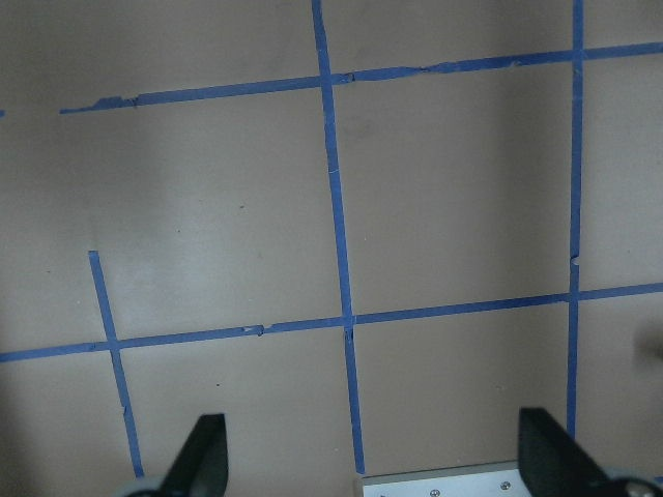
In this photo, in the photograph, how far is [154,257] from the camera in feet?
1.592

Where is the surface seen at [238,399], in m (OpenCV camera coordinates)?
(-0.103, 0.164, 0.523)

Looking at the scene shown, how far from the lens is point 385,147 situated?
468mm

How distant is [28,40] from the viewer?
0.436 m

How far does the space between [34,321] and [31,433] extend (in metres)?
0.132

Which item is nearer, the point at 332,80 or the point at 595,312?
the point at 332,80

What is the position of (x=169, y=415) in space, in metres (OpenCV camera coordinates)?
(-0.179, 0.183, 0.525)

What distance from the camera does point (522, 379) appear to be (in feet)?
1.730

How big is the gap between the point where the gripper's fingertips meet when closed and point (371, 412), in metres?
0.392

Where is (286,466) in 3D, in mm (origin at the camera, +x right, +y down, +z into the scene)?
(-53, 246, 544)

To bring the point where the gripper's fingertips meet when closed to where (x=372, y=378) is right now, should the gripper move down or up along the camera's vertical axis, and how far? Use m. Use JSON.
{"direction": "down", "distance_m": 0.083}

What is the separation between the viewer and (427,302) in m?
0.505

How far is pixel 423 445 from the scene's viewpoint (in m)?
0.542

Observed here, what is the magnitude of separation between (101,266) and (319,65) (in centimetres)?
29.3

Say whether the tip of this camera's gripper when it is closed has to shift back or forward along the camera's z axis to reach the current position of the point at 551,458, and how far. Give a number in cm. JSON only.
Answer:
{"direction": "back", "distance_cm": 3.7}

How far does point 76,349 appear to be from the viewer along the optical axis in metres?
0.504

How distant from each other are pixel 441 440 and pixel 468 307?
16.0 cm

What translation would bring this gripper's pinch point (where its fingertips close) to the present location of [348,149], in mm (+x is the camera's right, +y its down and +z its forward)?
(3, -154, 307)

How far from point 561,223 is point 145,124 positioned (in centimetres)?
42.2

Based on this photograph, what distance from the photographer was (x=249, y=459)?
54.0 cm

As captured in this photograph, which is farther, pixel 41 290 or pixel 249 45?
pixel 41 290

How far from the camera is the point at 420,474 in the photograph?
1.796 feet

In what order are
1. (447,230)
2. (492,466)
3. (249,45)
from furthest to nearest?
(492,466) > (447,230) > (249,45)

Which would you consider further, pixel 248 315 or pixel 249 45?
pixel 248 315

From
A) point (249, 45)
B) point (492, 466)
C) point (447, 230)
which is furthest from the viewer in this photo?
point (492, 466)

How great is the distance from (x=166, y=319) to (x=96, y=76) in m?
0.244

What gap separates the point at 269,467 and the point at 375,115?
400mm
